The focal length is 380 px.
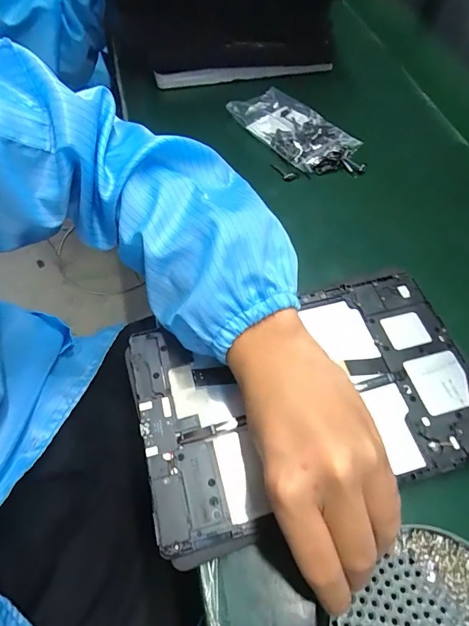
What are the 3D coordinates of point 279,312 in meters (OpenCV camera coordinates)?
(0.028, -0.001, 0.234)

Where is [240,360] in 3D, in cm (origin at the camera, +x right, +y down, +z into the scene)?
(0.4, 2.8, 23.2)

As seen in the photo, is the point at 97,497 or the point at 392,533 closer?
the point at 392,533

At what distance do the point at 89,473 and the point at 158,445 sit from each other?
0.638 feet

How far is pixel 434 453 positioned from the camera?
0.253 metres

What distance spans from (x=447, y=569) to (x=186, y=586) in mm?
286

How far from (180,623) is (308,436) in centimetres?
34.2

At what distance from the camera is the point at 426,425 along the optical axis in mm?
265

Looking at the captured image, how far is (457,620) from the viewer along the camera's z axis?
0.722ft

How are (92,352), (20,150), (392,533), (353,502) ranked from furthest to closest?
(92,352), (20,150), (392,533), (353,502)

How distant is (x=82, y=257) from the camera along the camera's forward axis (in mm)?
1285

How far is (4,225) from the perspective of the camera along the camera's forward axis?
10.49 inches

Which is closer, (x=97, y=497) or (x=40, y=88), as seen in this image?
(x=40, y=88)

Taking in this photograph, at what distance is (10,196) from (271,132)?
31.2 cm

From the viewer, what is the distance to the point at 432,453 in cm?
25.3

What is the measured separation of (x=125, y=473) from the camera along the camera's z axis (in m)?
0.424

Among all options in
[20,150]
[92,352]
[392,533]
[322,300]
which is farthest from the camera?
[92,352]

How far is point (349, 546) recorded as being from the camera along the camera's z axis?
17.9 cm

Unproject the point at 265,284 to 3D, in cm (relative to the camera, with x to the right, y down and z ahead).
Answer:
(1.9, -1.8, 23.5)

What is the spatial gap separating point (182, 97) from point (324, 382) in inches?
19.37

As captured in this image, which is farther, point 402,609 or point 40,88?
point 40,88

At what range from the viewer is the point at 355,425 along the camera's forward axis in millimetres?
193

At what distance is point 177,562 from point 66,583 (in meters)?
0.219
